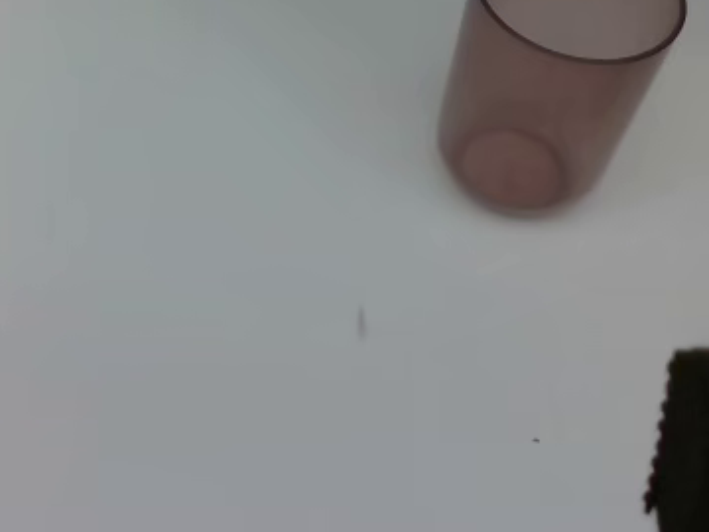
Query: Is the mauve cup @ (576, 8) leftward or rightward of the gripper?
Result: right
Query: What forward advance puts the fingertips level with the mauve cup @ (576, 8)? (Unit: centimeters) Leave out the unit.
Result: 29.9
